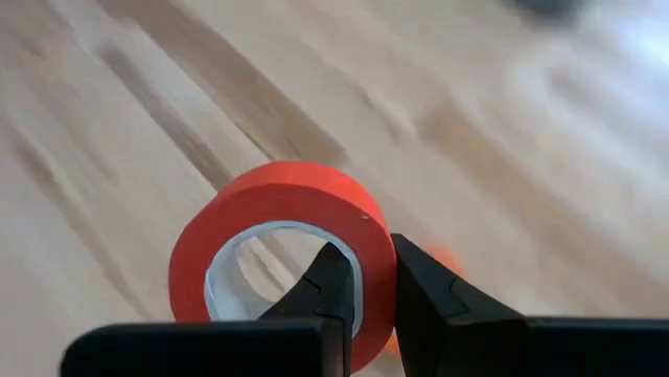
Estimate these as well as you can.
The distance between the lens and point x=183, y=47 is 281 mm.
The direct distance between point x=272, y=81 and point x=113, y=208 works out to 154 mm.
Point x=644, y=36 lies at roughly 239 mm from the camera.
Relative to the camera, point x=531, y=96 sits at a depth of 238 mm.
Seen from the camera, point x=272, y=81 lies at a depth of 264 mm.
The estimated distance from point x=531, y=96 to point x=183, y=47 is 274 mm.
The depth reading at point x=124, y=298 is 237 mm.
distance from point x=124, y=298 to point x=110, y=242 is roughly 43 mm
